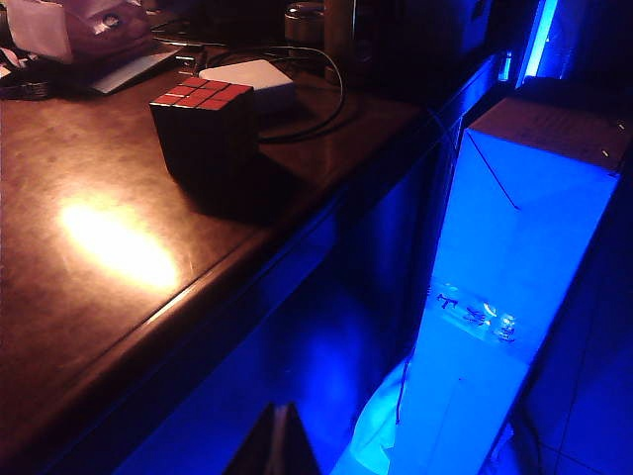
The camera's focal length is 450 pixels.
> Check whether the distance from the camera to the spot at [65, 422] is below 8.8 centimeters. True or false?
False
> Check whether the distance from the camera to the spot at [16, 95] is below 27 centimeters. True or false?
False
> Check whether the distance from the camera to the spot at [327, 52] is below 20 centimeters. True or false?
False
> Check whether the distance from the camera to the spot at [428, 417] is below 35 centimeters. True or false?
False
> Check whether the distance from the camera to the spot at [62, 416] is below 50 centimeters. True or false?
True
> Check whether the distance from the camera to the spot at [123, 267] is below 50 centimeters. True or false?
True
